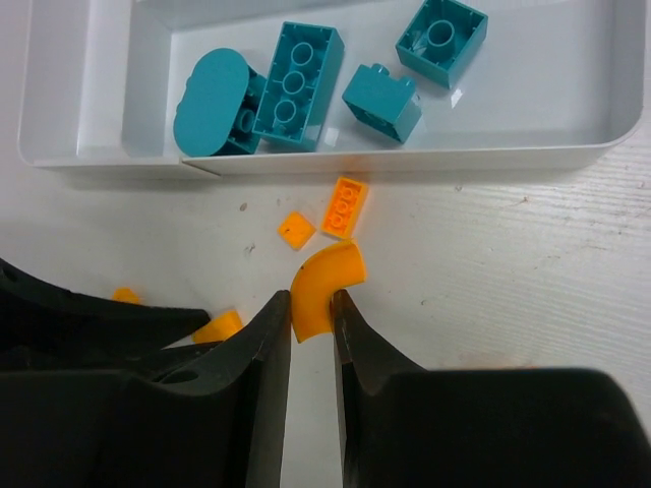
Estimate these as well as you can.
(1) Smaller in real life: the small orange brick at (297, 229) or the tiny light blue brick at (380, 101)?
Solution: The small orange brick
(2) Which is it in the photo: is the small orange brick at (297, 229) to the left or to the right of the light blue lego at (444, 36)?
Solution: Left
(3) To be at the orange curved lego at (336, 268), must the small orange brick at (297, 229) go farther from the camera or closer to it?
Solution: Closer
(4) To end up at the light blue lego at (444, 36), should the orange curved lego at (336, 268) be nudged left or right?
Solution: Right
